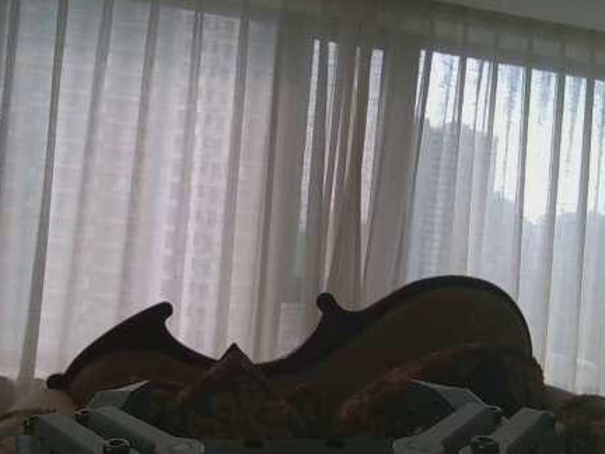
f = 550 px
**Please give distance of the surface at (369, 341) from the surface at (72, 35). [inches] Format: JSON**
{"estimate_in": 68.0}

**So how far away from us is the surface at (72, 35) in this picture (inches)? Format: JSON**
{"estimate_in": 89.2}

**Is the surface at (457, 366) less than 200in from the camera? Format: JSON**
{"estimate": true}

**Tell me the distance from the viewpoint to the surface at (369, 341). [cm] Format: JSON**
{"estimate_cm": 187.1}

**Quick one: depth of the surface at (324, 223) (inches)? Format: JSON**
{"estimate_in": 98.5}

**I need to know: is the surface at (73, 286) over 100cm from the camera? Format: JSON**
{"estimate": true}

